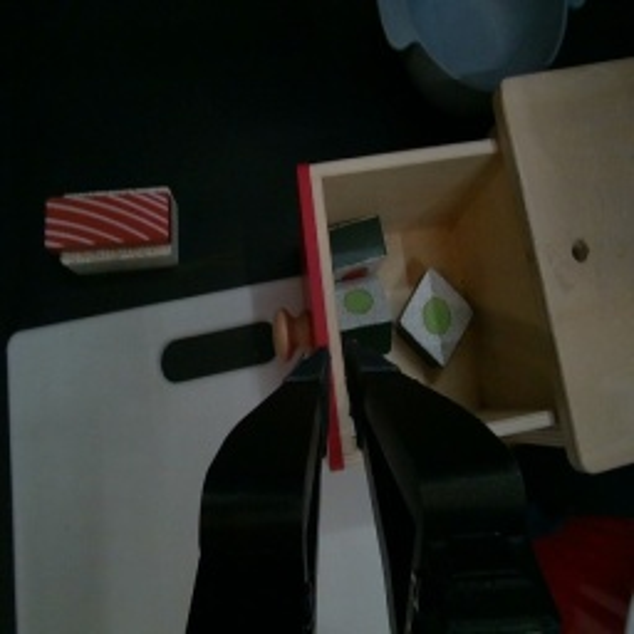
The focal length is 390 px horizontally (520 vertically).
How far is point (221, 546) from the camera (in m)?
0.070
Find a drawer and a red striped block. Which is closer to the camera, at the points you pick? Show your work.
Drawer: at (558, 236), depth ≈ 18.4 cm
Red striped block: at (110, 221), depth ≈ 23.8 cm
Compare the depths: 18.4 < 23.8
Closer to the camera: drawer
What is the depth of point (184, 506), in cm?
24.1
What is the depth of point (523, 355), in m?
0.210
